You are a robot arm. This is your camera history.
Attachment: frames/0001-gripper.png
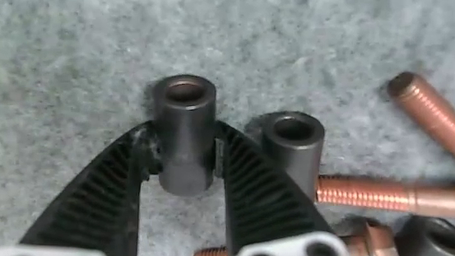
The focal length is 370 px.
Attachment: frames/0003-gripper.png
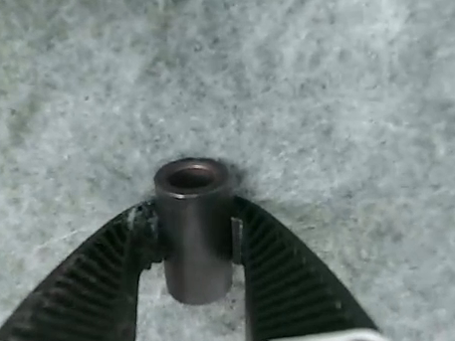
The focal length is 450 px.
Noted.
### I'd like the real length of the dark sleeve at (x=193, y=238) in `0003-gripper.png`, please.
1.5 inches

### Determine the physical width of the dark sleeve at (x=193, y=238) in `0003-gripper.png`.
0.7 inches

